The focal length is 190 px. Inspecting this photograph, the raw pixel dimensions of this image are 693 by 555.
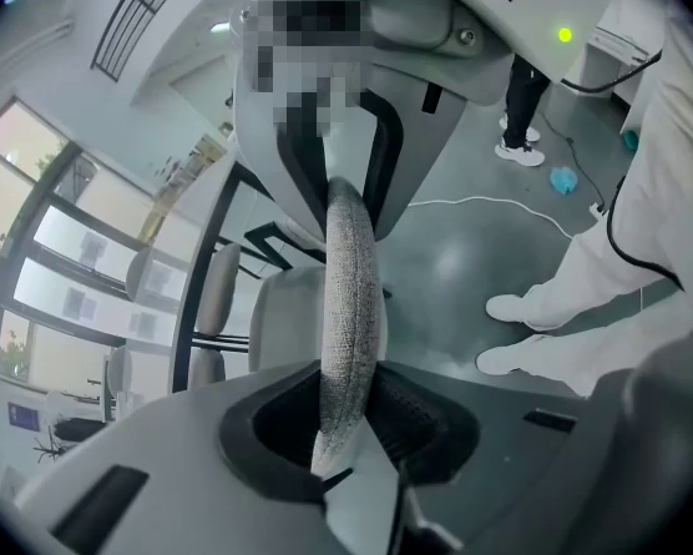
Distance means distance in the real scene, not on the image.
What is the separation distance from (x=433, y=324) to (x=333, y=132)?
1.944m

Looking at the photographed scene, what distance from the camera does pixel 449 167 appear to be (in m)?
0.948

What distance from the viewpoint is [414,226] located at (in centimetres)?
93.5

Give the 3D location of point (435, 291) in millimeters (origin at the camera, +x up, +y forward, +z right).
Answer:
(-64, 796, 398)

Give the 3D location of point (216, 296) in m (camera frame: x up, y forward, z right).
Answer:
(-0.082, 0.677, -0.533)

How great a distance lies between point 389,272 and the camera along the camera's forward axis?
36.29 inches

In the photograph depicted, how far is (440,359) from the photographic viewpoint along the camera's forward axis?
700 millimetres

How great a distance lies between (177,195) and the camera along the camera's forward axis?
90.38 inches

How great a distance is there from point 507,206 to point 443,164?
0.470 m

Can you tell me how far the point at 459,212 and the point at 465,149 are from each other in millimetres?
529

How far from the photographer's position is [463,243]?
0.799m

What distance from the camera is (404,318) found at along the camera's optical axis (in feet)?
2.695

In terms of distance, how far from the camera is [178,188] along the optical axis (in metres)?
2.301

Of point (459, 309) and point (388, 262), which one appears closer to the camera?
point (459, 309)

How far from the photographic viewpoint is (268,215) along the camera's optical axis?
157.4cm

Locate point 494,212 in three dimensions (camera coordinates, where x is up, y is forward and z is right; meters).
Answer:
(0.316, 0.767, 0.739)

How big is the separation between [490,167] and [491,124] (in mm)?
511

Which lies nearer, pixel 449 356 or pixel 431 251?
pixel 449 356

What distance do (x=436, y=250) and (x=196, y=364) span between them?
3.783 ft

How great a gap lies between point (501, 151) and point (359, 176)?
97.7 cm

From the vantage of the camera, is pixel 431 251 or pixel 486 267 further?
pixel 431 251
